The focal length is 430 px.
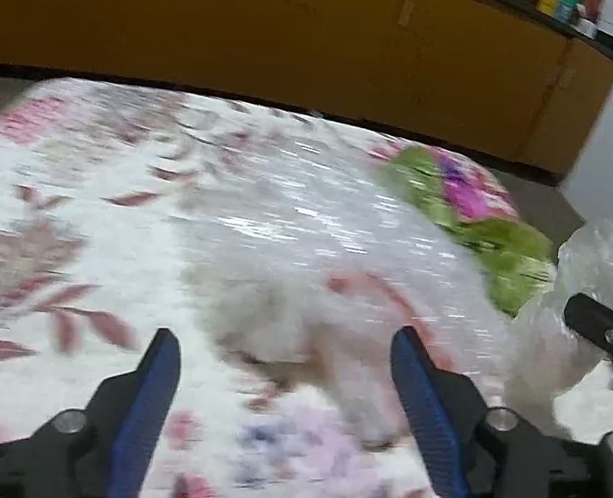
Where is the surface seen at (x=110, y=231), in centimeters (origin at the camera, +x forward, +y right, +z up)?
(25.8, -12.6, 1.1)

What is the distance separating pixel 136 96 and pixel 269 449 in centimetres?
36.9

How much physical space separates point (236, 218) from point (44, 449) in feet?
0.528

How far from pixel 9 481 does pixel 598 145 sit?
2289 mm

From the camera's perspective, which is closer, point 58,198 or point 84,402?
point 84,402

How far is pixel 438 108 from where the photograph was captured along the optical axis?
1.677m

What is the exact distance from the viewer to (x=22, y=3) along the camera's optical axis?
120.9 centimetres

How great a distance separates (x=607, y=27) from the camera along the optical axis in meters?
1.599

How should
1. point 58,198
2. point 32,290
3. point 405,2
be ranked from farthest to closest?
point 405,2
point 58,198
point 32,290

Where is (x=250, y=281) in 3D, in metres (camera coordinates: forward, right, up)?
(0.206, -0.027, -0.016)

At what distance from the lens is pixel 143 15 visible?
1.335 meters

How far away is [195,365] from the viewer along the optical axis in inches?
8.05

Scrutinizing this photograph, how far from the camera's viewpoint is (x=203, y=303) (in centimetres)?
23.7

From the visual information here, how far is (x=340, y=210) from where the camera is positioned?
20.9cm

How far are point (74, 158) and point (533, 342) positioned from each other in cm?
34.3

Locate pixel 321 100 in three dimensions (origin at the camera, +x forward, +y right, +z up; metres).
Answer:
(1.630, 0.064, 0.580)

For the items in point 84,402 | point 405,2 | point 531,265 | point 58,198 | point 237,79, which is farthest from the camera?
point 237,79

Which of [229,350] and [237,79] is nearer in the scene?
[229,350]

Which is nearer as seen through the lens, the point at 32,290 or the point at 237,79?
the point at 32,290

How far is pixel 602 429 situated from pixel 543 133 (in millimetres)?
1904

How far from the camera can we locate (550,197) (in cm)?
186.8

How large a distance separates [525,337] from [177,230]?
223mm

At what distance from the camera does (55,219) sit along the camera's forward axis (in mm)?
250
